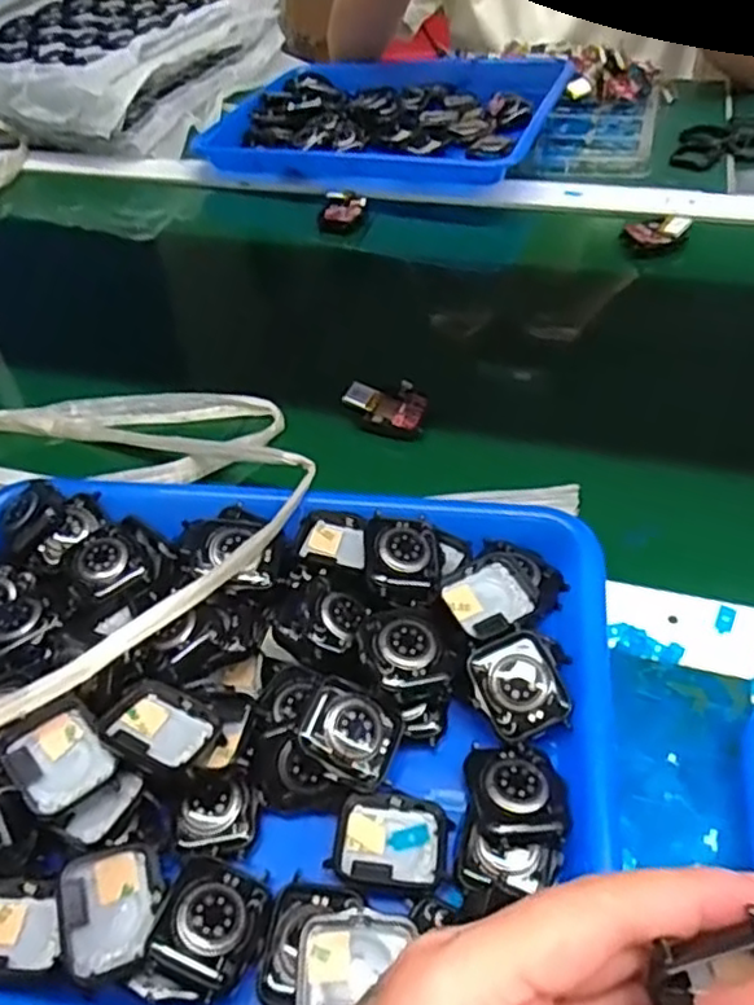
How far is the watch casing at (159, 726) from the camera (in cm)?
31.9
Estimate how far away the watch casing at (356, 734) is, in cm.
31.6
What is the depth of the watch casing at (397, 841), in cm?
30.7
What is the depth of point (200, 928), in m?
0.276
